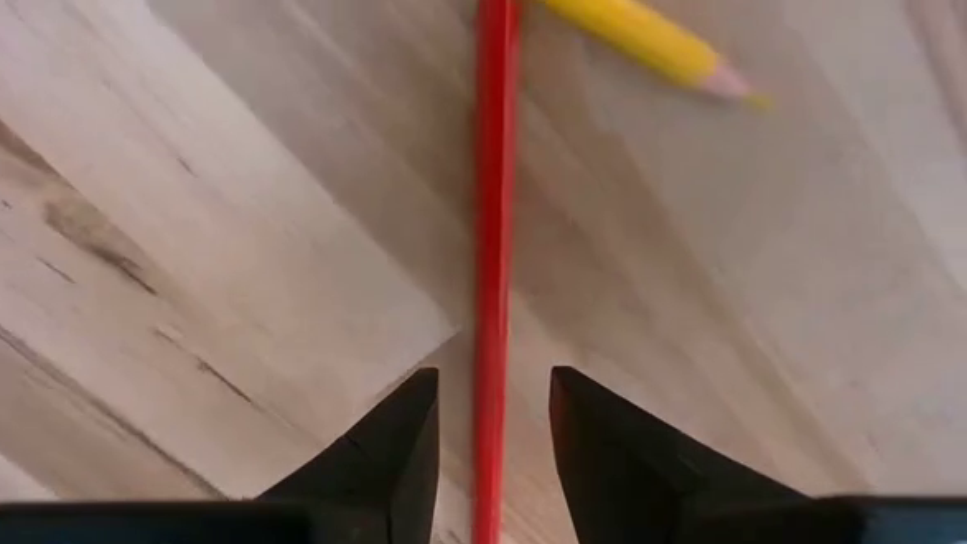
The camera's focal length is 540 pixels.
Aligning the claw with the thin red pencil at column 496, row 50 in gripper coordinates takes 0.1 inches to the left and 2.5 inches up.
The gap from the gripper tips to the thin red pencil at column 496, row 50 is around 2.6 inches.
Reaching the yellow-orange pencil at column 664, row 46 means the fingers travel 1.1 inches to the right, 2.5 inches up and 0.3 inches forward.
